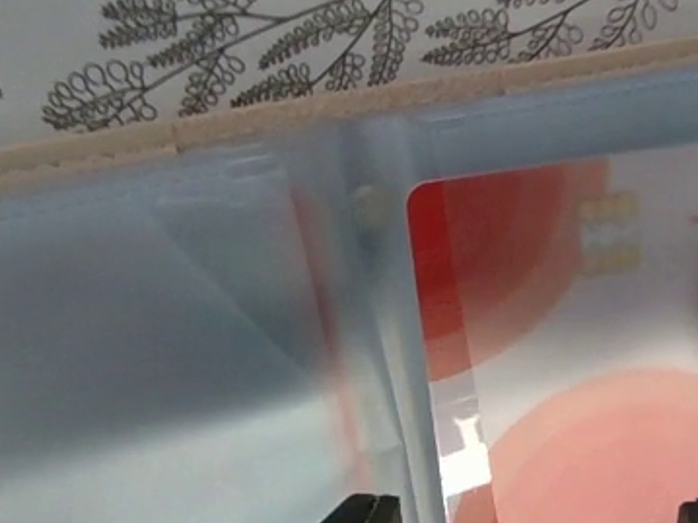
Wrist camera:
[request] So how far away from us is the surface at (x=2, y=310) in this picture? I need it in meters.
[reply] around 0.12 meters
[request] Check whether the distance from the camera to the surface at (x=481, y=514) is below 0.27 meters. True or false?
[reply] true
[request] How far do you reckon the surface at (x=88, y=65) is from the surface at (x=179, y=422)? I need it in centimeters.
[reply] around 5 centimeters
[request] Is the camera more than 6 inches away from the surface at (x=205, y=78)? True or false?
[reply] false
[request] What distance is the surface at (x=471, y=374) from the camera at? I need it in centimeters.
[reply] around 12 centimeters
